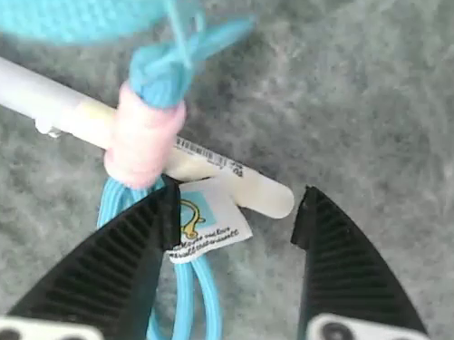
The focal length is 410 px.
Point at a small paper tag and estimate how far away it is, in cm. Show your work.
Position in the image: (215, 224)
Endpoints: (187, 183), (212, 249)
Span in the image = sqrt((212 - 187)**2 + (249 - 183)**2) = 71 px
Actual span ~ 2.1 cm
Distance = focal length * actual span / span in the image = 410 * 2.1 / 71 = 12.1 cm
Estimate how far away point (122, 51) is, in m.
0.12
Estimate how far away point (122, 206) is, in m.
0.13
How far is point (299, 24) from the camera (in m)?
0.12
